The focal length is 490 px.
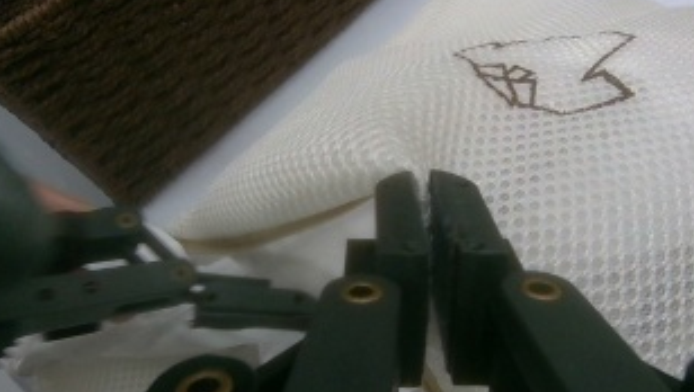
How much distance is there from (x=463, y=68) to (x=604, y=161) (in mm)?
61

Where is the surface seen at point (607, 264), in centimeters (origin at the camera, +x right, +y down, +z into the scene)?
(6.2, 1.6, 11.3)

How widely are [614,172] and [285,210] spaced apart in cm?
10.1

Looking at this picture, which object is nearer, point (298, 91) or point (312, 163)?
point (312, 163)

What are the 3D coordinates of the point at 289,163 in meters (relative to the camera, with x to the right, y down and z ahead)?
(-0.018, -0.011, 0.162)

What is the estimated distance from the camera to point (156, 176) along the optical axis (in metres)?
0.27

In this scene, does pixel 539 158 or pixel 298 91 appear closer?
pixel 539 158

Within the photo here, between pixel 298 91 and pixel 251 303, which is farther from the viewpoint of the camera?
pixel 298 91

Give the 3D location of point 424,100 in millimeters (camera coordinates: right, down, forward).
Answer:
(27, -33, 165)

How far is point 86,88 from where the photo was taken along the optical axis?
0.721ft

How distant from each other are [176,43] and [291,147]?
4.54 inches

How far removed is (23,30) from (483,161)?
0.582 feet

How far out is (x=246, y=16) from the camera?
26.4cm

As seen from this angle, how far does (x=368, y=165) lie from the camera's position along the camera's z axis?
0.14 metres

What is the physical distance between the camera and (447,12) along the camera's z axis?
0.32m

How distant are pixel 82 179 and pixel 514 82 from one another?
253 millimetres

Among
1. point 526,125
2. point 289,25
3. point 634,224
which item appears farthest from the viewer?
point 289,25

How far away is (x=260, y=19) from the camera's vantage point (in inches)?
10.70

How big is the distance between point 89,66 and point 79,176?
0.10 meters

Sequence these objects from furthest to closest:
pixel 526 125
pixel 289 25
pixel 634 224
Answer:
pixel 289 25, pixel 526 125, pixel 634 224

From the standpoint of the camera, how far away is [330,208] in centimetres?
15.3

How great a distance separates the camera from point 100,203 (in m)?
0.29

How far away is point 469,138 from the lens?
0.15 meters
